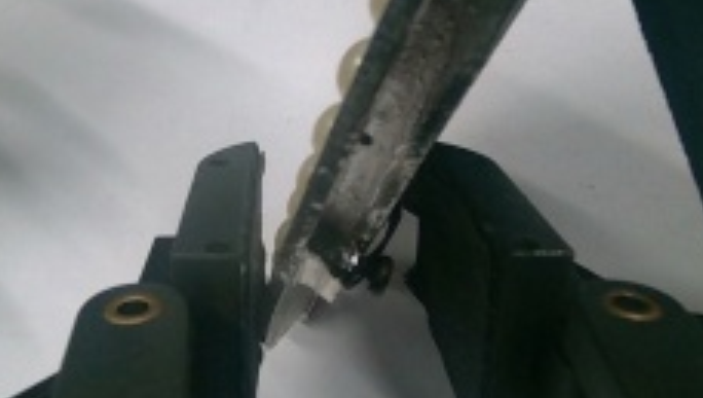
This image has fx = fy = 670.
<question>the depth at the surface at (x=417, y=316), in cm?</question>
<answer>16.8 centimeters</answer>
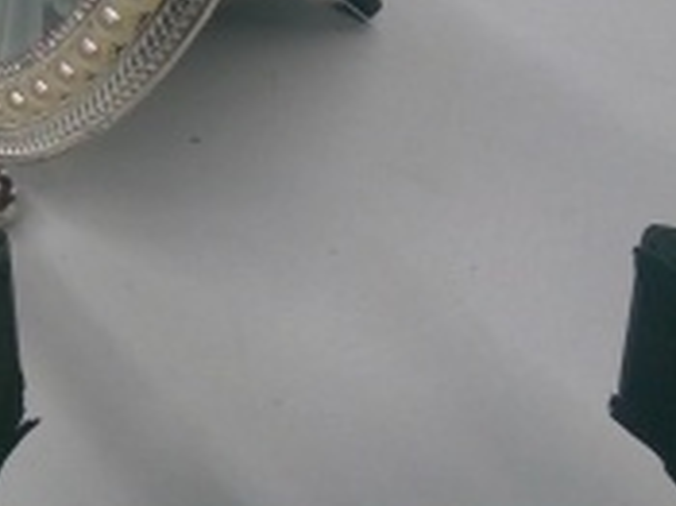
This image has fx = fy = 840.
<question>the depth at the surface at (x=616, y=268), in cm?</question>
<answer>19.6 centimeters</answer>
